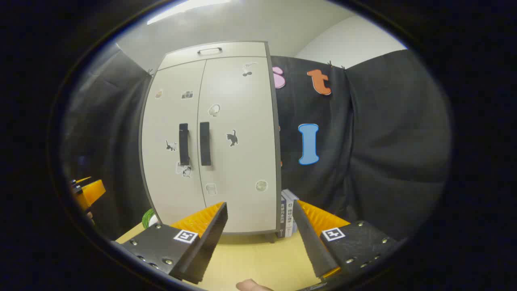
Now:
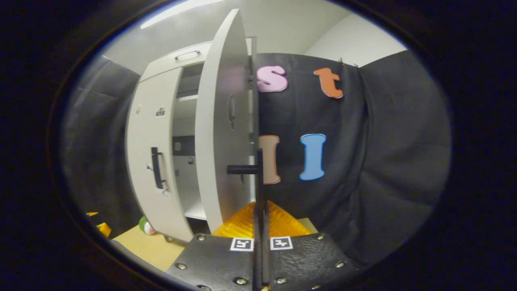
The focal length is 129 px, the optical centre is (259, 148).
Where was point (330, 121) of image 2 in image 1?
[321, 114]
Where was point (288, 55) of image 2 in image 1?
[285, 58]
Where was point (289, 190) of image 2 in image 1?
[290, 174]
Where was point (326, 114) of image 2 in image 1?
[317, 109]
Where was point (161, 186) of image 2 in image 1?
[187, 163]
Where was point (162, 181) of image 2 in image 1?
[188, 158]
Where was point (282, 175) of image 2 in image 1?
[283, 160]
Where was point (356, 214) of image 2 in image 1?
[350, 196]
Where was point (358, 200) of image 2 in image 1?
[350, 182]
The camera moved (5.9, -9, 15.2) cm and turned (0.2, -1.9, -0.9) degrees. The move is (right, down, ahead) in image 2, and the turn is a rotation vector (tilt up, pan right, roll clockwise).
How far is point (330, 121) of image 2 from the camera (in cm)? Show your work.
In image 1: (321, 114)
Lens distortion: too large to triangulate
Estimated depth ≈ 65.8 cm
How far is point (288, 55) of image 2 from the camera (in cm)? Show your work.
In image 1: (285, 58)
Lens distortion: too large to triangulate
Estimated depth ≈ 68.1 cm
